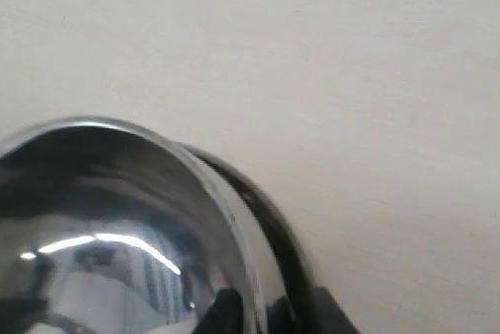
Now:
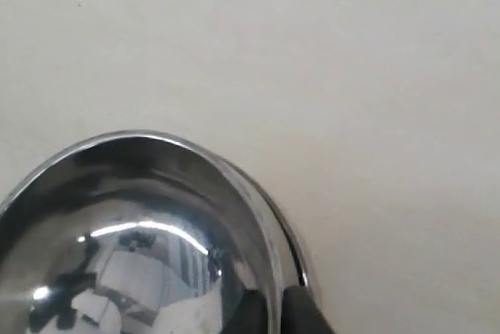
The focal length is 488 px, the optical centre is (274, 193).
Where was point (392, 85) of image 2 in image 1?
[382, 82]
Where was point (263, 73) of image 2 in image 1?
[243, 69]
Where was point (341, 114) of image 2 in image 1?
[328, 114]
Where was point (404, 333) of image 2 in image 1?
out of view
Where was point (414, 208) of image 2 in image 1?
[407, 215]
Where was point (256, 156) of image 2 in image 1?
[236, 160]
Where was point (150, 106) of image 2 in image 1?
[121, 106]
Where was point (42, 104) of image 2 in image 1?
[4, 105]
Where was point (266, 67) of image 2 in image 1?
[246, 63]
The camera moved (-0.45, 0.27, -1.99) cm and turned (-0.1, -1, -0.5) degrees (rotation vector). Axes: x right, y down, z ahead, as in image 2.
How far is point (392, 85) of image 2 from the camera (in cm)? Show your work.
In image 1: (382, 82)
Lens distortion: small
Corrected for the turn = (382, 82) rotated by (0.1, 1, 0.5) degrees = (392, 82)
Shift in y = 82 - 85 = -3 px, too small to triangulate
Depth: about 24.2 cm
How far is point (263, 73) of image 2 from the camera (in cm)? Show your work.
In image 1: (243, 69)
Lens distortion: small
Corrected for the turn = (243, 69) rotated by (0.1, 1, 0.5) degrees = (253, 68)
Shift in x = 253 - 263 = -10 px
Pixels from centre = 253 - 274 = -21 px
Depth = (focal length * move right - pixels from centre * move ahead) / shift = (488 * (-0.45) - (-21) * (-1.99)) / (-10) = (-219.6 - 41.79) / (-10) = -261.39 / (-10) = 26.1 cm
